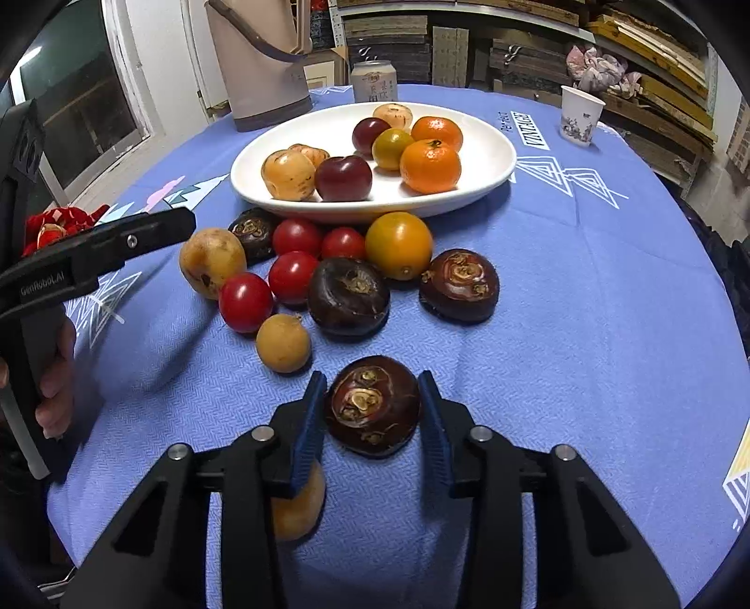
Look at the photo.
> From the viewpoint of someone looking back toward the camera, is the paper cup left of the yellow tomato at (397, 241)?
Yes.
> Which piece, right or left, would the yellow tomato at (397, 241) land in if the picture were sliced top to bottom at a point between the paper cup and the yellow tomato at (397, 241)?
Left.
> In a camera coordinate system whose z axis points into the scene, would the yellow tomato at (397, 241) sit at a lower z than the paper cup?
Yes.
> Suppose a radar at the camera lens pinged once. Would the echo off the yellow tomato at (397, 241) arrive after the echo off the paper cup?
No.
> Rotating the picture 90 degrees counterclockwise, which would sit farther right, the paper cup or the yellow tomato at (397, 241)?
The yellow tomato.
